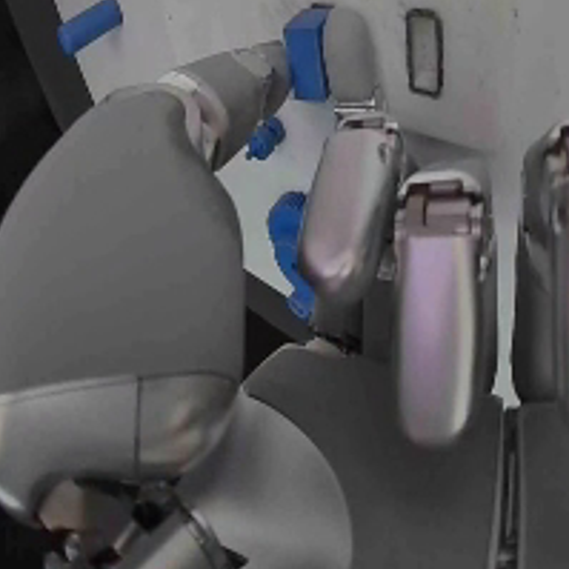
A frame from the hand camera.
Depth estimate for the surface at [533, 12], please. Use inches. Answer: Roughly 3.1 in
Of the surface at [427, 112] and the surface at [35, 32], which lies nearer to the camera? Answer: The surface at [427, 112]
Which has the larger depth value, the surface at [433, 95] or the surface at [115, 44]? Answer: The surface at [115, 44]
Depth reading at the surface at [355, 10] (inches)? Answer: Roughly 4.2 in
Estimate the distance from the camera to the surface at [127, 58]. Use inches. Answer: Roughly 8.5 in
